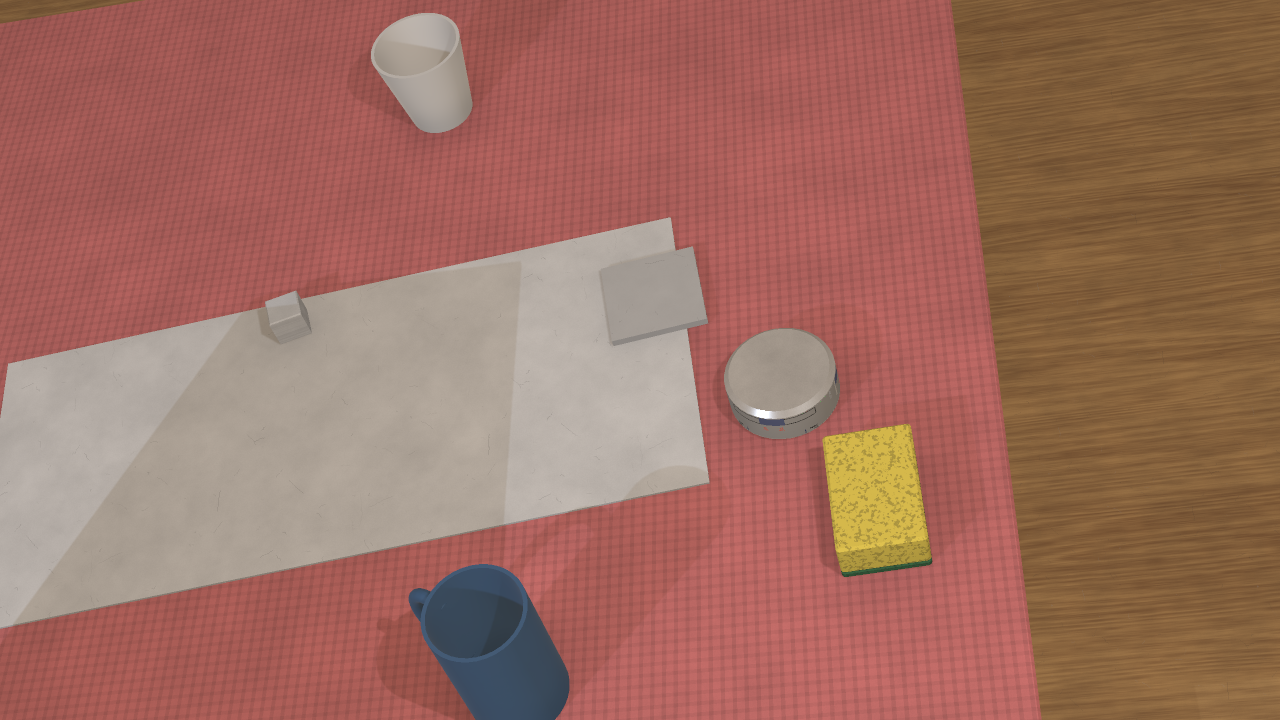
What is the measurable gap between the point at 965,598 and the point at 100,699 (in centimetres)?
64.6

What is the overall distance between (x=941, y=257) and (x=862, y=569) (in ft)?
0.961

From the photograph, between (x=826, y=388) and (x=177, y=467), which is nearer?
(x=826, y=388)

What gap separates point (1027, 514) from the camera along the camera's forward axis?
79.16 inches

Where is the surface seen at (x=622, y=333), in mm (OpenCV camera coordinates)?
(-14, -21, 1488)

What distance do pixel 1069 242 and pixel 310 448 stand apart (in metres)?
1.083

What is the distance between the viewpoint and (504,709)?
1.266 meters

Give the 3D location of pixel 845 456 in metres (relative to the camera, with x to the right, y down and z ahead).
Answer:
(0.148, 0.069, 1.338)

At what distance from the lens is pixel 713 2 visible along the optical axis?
5.614 feet

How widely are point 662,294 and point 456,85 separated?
301 mm

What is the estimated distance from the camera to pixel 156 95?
1803mm

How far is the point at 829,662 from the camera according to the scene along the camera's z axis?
128.4 cm

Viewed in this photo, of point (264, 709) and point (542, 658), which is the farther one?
point (264, 709)

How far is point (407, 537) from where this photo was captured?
1.422 metres

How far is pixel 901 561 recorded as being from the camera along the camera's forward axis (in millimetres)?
1306

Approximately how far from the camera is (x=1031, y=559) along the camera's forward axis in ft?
6.486

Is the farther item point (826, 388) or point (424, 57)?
point (424, 57)
